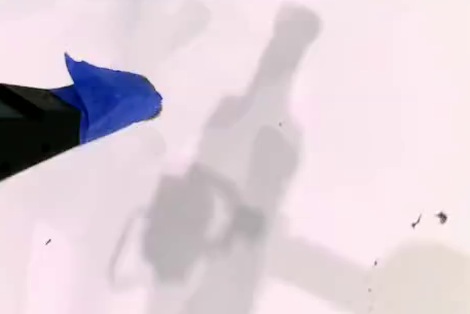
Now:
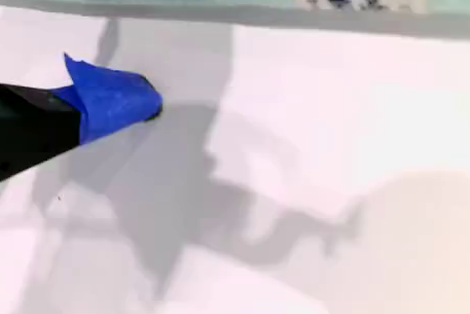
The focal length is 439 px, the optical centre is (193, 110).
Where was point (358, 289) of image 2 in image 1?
out of view
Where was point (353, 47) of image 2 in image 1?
out of view
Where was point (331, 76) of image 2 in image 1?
out of view
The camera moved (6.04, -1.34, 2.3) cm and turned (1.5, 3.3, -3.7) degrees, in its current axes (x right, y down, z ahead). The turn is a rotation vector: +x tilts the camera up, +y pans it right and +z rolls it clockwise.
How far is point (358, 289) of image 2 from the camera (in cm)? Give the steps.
Match in image 1: out of view, so can't triangulate
Estimated depth ≈ 10.4 cm
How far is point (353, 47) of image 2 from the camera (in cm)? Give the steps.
Match in image 1: out of view, so can't triangulate
Estimated depth ≈ 11.4 cm
